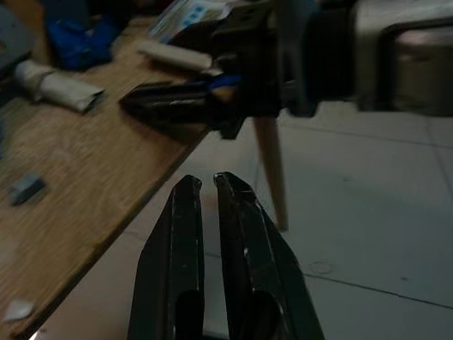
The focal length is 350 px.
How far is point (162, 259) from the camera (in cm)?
7.3
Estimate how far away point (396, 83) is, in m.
0.167
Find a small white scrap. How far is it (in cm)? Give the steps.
Position in the image: (20, 309)
Edge pixels: (6, 311), (34, 306)
Size in the image = √((34 - 6)² + (311 - 306)²) = 28 px
Real size ≈ 1.2 cm
Depth = focal length × real size / size in the image = 350 × 1.2 / 28 = 15.0 cm
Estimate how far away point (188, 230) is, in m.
0.079
